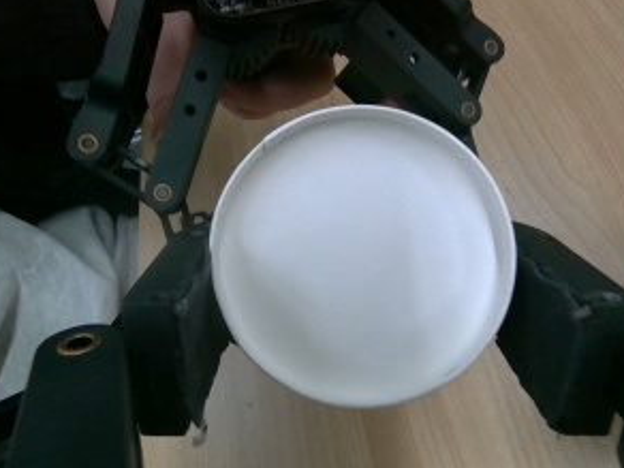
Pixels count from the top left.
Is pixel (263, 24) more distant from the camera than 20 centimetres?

nope

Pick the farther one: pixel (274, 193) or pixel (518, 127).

pixel (518, 127)

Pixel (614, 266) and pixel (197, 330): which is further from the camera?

pixel (614, 266)

